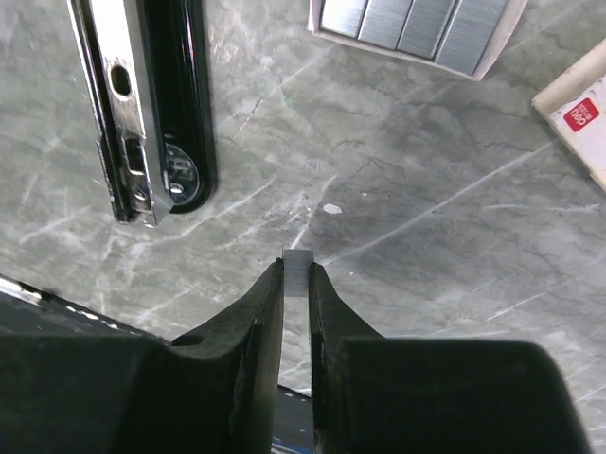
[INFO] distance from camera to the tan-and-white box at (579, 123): 119 mm.
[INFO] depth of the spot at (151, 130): 122 mm.
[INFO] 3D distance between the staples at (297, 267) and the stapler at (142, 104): 88 mm.
